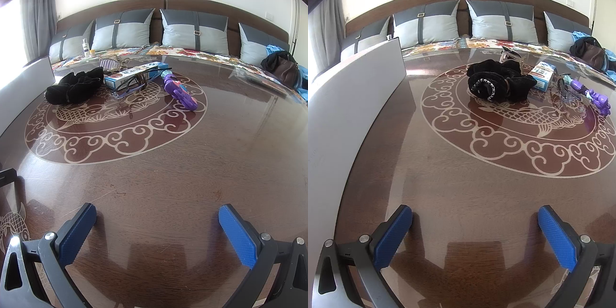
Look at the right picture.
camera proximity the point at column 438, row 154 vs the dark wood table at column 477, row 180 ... dark wood table at column 477, row 180
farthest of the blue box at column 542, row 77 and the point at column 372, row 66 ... blue box at column 542, row 77
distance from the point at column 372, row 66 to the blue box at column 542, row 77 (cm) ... 28.4
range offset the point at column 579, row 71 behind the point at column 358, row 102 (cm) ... 19.8
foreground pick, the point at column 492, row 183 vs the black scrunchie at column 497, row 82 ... point at column 492, row 183
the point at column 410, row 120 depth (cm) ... 19.0
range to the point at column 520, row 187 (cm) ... 12.1
